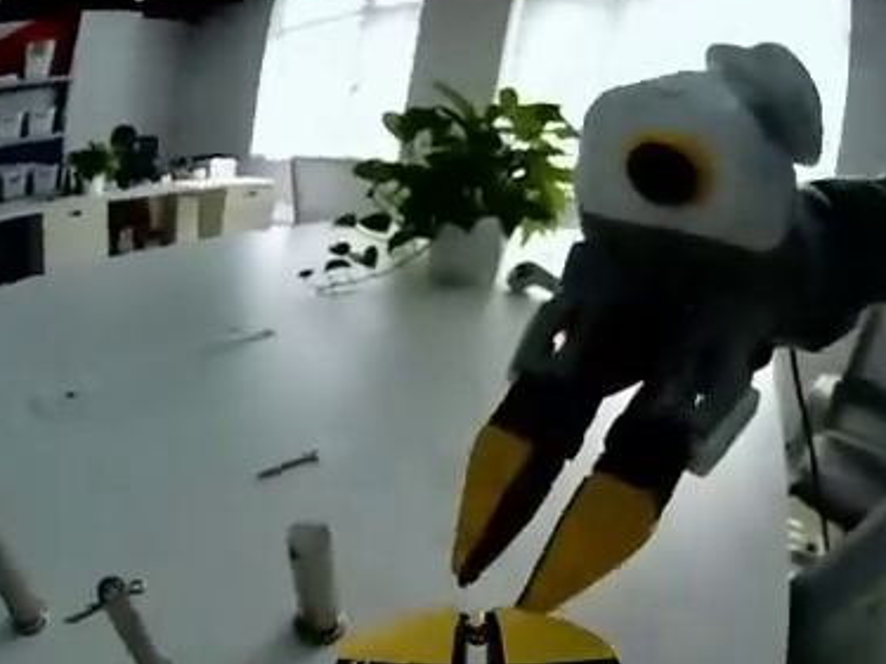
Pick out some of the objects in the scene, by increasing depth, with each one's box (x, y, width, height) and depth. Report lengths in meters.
- metal cylinder: [288, 522, 57, 123]; 0.216 m
- green potted plant: [321, 85, 255, 201]; 0.774 m
- gray mesh chair: [291, 158, 78, 66]; 1.598 m
- green potted plant: [69, 142, 49, 52]; 2.211 m

